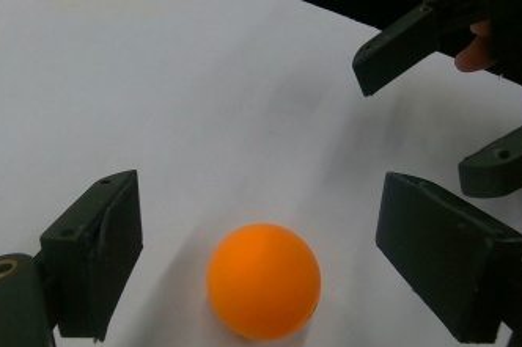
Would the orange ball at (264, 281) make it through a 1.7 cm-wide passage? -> no
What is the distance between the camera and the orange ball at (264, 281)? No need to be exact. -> 11 cm.
